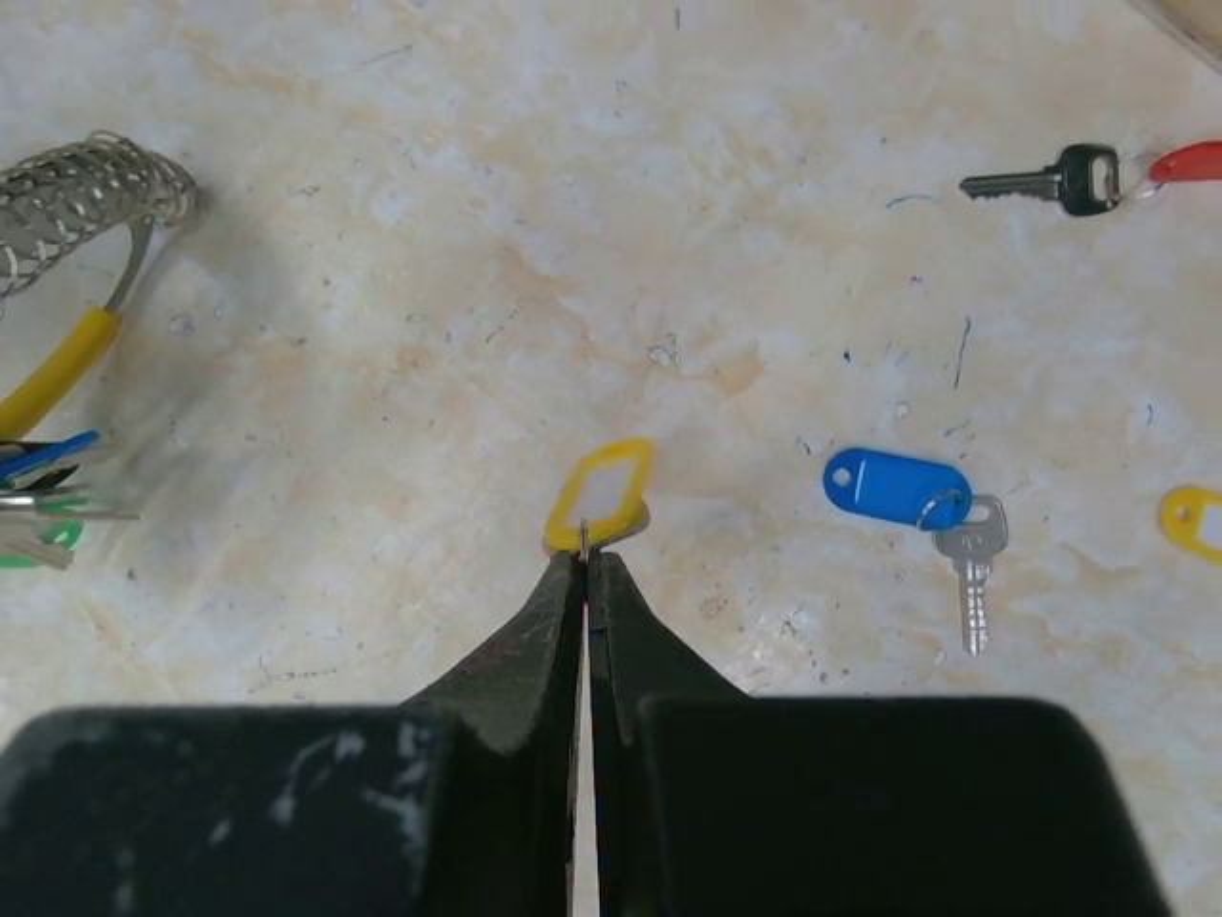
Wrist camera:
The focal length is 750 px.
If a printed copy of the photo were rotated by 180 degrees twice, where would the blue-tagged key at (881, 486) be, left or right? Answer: right
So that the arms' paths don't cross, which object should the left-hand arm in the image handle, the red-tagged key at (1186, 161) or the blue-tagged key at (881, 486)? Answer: the blue-tagged key
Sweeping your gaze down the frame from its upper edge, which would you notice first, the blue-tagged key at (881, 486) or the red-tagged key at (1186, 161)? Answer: the red-tagged key
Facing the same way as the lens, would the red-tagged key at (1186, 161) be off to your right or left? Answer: right
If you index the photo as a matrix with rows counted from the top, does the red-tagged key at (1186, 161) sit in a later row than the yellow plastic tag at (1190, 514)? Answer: no
